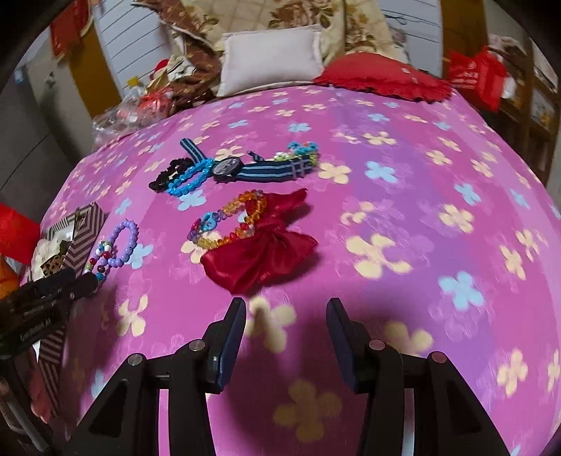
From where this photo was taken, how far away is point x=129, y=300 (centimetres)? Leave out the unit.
16.9
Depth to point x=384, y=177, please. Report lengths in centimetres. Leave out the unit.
20.7
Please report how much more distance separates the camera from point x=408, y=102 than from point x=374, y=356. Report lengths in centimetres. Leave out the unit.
28.2
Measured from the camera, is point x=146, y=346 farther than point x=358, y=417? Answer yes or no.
Yes
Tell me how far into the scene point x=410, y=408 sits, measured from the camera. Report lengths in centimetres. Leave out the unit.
9.0
